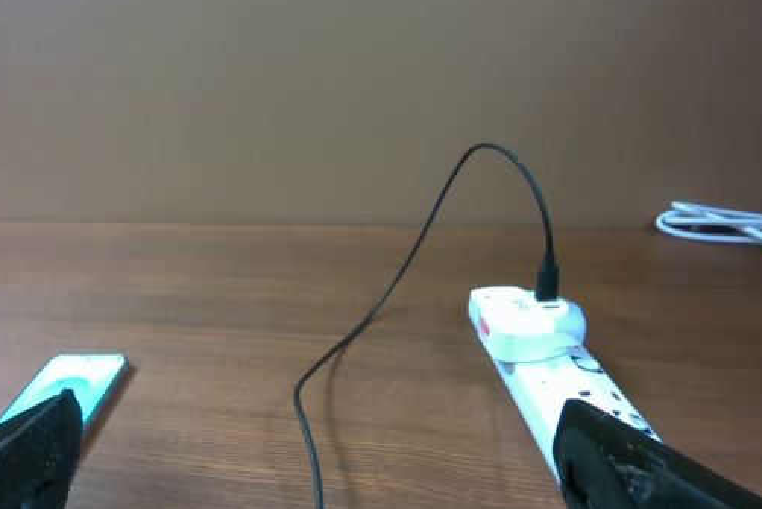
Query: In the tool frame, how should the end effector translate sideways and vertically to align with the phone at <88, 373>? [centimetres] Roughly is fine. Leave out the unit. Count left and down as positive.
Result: (+18, +19)
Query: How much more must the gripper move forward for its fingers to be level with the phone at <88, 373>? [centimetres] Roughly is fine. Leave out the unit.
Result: 24
